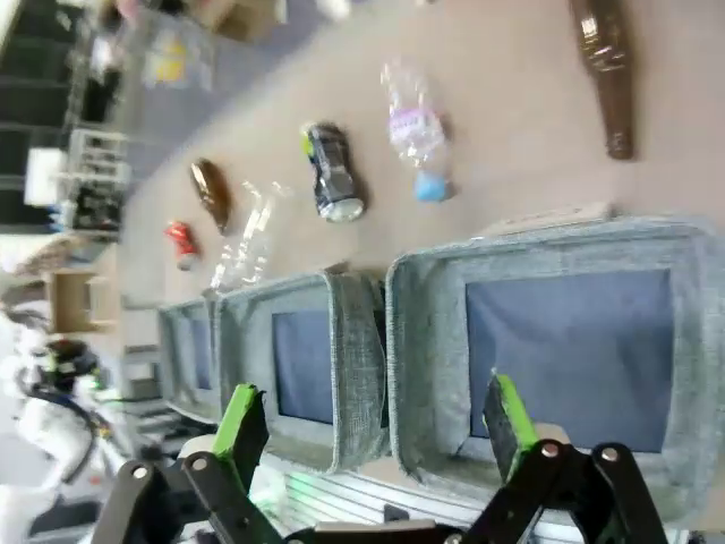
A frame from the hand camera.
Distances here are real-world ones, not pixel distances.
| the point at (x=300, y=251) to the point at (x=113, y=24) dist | 2.243m. |
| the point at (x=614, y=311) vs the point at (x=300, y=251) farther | The point at (x=300, y=251). |
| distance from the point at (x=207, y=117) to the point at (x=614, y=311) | 2.820m. |
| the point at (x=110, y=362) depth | 1.939m. |
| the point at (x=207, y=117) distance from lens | 2.539m. |
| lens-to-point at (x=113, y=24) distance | 1.708m. |
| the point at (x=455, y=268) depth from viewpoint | 0.404m. |
